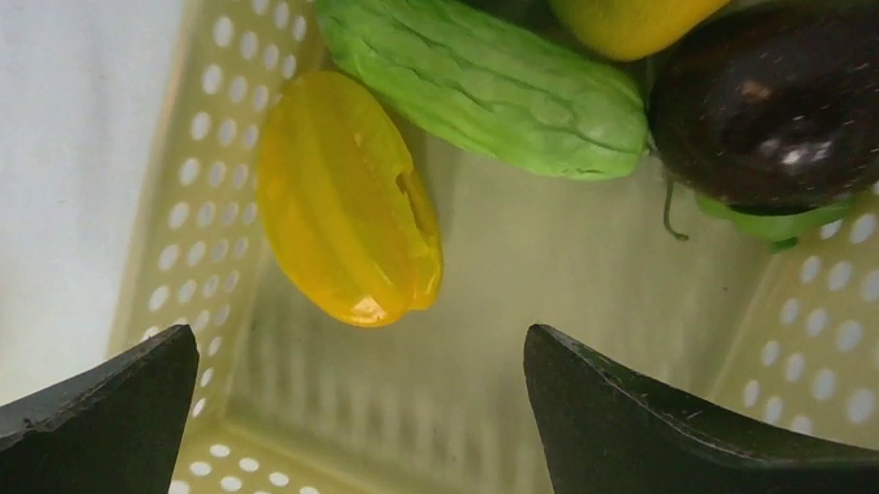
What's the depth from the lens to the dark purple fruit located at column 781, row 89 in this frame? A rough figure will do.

It's roughly 6 inches from the lens.

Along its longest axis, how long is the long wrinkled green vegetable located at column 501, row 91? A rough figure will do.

It's about 5 inches long.

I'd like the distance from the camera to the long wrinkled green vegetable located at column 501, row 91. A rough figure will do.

It's 7 inches away.

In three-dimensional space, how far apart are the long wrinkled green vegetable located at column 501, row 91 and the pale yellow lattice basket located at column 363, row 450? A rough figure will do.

6 inches

